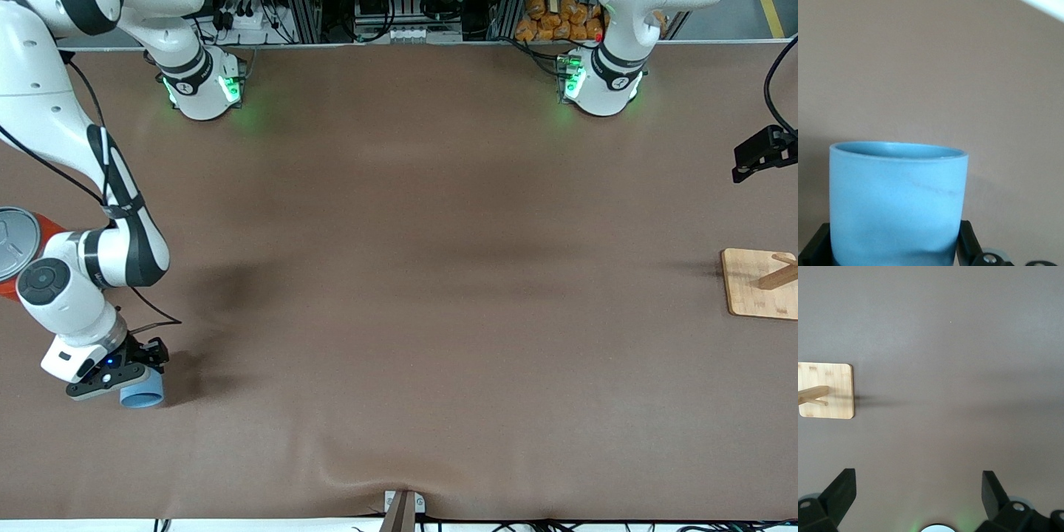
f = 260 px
Operator: quick check: the cup seen at (899, 197) or the spot at pixel (936, 135) closer to cam?
Robot: the cup seen at (899, 197)
Operator: hey which is further back, the spot at pixel (1039, 20) or the spot at pixel (845, 75)
Robot: the spot at pixel (1039, 20)
Operator: Nearer to camera: the spot at pixel (888, 172), or the spot at pixel (974, 134)?
Robot: the spot at pixel (888, 172)
Operator: What distance separates the cup seen at (899, 197) from the spot at pixel (936, 135), in cm? A rough figure will do. Spell it out.
Robot: fifteen centimetres
Operator: I'm checking: the spot at pixel (1044, 125) further than 20 centimetres from the camera?
Robot: yes
Operator: Give me the direct distance from the spot at pixel (888, 172) to the spot at pixel (845, 75). Measure in cm. A rough figure will do. Spell it out.
Robot: sixteen centimetres
